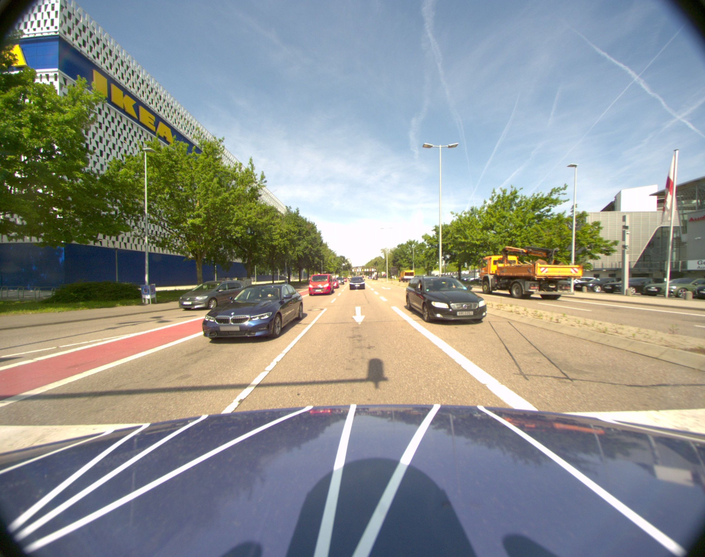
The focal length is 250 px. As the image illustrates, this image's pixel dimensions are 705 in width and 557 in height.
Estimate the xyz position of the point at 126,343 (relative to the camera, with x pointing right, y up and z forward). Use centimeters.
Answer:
(-639, -176, 697)

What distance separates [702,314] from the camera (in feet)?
34.2

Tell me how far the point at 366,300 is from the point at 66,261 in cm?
2976

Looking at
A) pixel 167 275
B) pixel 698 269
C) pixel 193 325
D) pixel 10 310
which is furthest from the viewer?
pixel 167 275

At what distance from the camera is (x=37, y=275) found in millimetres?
24099

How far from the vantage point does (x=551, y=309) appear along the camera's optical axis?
11.3m

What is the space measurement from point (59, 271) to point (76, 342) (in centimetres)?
2655

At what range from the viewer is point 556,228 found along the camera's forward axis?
24.2m

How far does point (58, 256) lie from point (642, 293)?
164 feet

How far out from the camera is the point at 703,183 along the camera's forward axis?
26476mm

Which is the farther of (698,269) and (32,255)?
(698,269)

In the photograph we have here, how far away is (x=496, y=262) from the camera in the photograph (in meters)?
18.5

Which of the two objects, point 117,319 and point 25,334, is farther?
point 117,319

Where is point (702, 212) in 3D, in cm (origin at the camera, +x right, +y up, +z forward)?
(3736, 740, 2651)

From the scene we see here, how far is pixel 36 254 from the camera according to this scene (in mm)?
24007

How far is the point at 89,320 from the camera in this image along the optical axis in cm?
1120

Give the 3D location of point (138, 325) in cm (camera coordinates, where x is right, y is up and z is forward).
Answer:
(-879, -179, 1010)

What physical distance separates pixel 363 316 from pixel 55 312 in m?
15.8

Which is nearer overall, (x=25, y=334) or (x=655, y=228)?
(x=25, y=334)

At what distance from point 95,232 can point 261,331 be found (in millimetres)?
16002

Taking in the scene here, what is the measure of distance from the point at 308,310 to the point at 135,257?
31707 mm

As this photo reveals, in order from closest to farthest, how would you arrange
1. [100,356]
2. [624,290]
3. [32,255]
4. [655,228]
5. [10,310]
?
[100,356]
[10,310]
[624,290]
[32,255]
[655,228]

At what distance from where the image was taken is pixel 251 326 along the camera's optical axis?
605cm
